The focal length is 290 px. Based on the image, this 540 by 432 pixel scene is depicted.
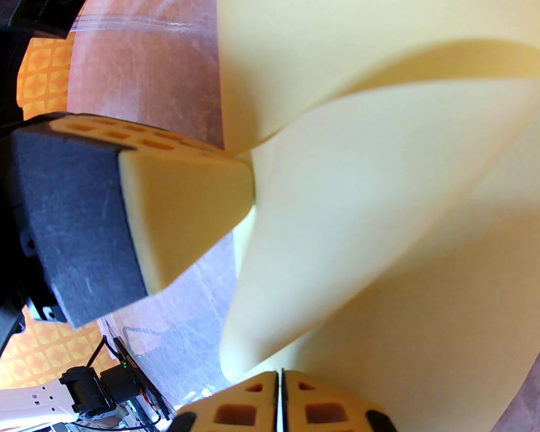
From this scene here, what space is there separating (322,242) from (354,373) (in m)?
0.04

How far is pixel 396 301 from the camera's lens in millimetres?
62

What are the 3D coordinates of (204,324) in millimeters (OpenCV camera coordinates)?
(-34, 47, 133)

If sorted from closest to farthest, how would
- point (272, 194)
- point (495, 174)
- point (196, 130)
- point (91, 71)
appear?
point (495, 174), point (272, 194), point (196, 130), point (91, 71)

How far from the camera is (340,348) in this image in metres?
0.07

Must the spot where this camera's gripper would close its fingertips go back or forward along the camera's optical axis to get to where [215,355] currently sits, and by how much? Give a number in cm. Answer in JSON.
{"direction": "forward", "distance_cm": 4.6}

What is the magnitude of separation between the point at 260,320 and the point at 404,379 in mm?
52

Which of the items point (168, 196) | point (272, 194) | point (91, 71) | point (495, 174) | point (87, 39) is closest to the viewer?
point (495, 174)

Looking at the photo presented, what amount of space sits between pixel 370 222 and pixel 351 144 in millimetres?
18

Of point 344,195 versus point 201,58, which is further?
point 201,58

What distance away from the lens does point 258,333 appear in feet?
0.32

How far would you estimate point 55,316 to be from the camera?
70 mm

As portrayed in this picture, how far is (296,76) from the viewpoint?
0.07m

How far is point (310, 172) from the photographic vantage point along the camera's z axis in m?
0.07

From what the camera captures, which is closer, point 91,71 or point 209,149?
point 209,149

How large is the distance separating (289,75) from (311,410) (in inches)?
3.65

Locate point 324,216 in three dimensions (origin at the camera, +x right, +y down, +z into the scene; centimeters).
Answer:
(1.3, -0.4, 7.0)

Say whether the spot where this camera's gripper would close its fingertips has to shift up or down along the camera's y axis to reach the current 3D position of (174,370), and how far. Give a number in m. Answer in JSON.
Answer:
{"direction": "down", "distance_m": 0.067}

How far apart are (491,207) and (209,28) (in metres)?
0.11

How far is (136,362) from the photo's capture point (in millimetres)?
340

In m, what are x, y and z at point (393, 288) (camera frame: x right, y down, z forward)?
(0.028, 0.013, 0.062)

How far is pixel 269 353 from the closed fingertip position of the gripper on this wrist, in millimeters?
9

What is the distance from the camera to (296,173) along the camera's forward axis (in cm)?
7.4

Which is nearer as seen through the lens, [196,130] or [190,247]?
[190,247]

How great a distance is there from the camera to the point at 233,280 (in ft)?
0.34

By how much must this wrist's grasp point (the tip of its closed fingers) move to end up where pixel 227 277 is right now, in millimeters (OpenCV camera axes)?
(-20, -31, 17)
